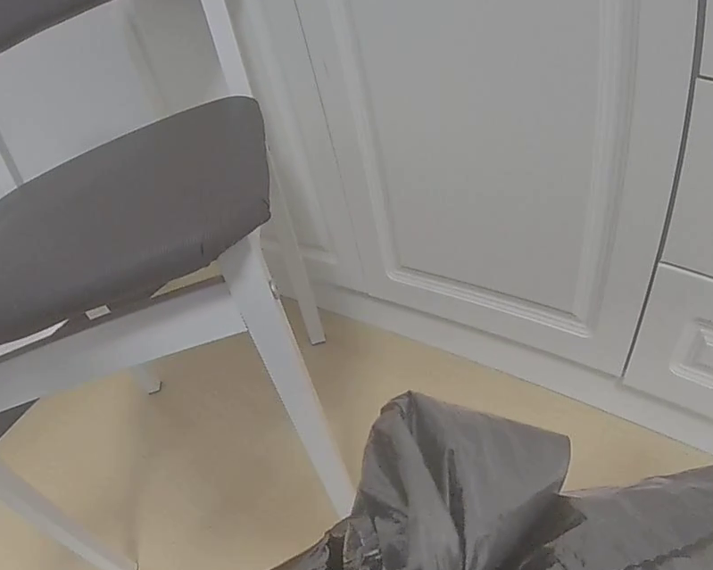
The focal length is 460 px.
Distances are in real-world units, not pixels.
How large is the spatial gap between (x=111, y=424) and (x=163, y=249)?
67.4 centimetres

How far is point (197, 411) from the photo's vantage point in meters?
0.746

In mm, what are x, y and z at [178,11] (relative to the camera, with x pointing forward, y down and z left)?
(617, -405, 244)

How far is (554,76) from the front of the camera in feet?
1.318

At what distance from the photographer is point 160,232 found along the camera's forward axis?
26.4cm

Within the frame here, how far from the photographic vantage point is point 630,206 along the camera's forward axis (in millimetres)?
421

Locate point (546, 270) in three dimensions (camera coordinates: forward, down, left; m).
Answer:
(0.527, -0.023, -0.221)

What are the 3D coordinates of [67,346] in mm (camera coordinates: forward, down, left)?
(283, 33, 198)

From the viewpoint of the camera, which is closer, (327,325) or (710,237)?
(710,237)

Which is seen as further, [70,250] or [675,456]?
[675,456]

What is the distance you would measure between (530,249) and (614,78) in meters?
0.211

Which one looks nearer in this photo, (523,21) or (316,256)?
(523,21)

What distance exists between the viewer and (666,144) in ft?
1.209

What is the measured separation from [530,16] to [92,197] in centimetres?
40.3

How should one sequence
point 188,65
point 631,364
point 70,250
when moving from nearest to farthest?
point 70,250 → point 631,364 → point 188,65

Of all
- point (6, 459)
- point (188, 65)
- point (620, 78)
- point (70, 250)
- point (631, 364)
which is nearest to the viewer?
point (70, 250)

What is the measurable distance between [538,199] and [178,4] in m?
0.547

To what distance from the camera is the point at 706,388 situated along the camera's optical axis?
453 millimetres

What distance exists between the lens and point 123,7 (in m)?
0.670

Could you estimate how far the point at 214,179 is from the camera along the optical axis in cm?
31.7

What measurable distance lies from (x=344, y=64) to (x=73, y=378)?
43.7 centimetres

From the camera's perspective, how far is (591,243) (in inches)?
18.53

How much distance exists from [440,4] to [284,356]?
14.17 inches
